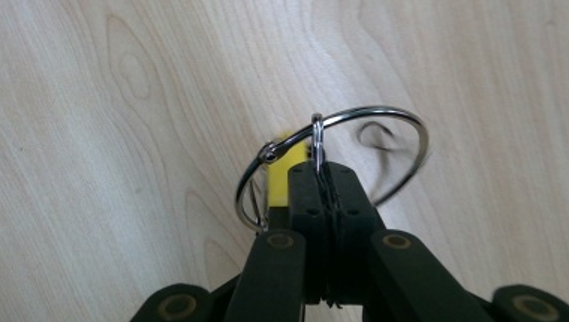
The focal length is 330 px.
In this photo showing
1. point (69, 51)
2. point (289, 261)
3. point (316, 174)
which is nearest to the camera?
point (289, 261)

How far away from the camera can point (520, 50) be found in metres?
0.173

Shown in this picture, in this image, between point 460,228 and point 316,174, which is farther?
point 460,228

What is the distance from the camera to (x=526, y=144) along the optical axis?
0.584 ft

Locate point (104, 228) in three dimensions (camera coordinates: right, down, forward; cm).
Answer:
(-9.6, 3.6, 17.4)

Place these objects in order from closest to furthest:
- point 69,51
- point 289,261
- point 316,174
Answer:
point 289,261 → point 316,174 → point 69,51

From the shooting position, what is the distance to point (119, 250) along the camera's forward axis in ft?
0.576

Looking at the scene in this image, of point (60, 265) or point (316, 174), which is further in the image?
point (60, 265)

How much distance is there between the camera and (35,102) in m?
0.167

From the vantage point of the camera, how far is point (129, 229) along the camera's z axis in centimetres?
17.5

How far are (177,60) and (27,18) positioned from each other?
7.5 cm

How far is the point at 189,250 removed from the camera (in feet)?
0.581

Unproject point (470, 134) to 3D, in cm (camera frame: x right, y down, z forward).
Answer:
(10.2, -1.5, 17.6)

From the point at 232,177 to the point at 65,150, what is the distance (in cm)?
8.8

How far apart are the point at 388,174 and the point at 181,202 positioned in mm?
113

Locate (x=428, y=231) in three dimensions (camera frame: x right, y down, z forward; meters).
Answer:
(0.082, 0.040, 0.181)

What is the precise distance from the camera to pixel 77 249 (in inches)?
6.88

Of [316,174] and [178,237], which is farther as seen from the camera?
[178,237]

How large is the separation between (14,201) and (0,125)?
4.0 cm

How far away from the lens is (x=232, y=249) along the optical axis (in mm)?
178

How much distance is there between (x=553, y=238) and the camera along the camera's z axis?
18.4 centimetres

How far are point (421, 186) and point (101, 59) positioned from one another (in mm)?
181

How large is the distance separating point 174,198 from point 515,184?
7.45 inches
